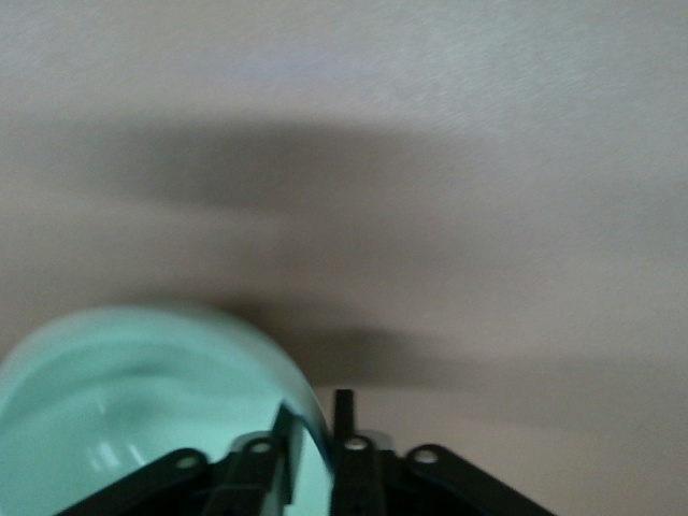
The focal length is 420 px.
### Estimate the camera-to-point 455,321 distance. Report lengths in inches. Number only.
6.9

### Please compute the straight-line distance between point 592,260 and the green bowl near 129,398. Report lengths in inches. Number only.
7.7

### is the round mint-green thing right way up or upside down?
it's right way up, with its open side facing the camera.

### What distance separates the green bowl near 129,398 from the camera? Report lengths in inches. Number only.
6.7

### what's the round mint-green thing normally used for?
holding food or liquids

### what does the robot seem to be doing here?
it seems to be gripping a bowl by its rim to pick it up or put it down.

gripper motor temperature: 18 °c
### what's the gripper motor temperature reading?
the gripper motor is at 18 °c.

